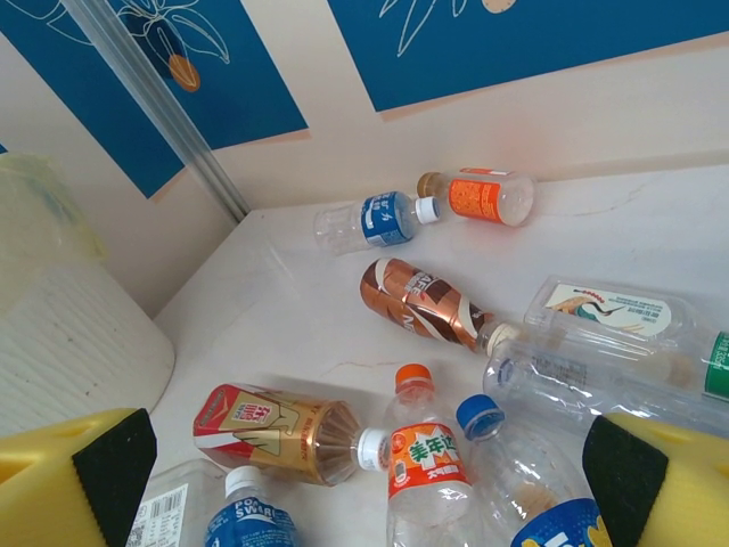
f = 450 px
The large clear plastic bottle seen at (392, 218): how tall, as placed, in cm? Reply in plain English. I'd say 6.1 cm.
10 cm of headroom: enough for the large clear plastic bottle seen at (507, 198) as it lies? yes
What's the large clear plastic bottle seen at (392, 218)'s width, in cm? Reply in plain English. 6.2 cm wide.
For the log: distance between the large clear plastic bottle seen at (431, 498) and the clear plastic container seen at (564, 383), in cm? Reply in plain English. Roughly 12.2 cm in a straight line.
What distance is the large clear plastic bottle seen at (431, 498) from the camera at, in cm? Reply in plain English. I'd estimate 27.1 cm.
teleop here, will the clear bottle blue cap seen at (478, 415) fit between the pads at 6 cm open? yes
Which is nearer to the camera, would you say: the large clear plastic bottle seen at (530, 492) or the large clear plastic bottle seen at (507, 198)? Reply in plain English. The large clear plastic bottle seen at (530, 492).
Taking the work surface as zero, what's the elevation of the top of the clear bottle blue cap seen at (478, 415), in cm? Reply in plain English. It reaches 4.7 cm.
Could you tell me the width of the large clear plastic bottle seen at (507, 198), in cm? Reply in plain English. My estimate is 5.6 cm.
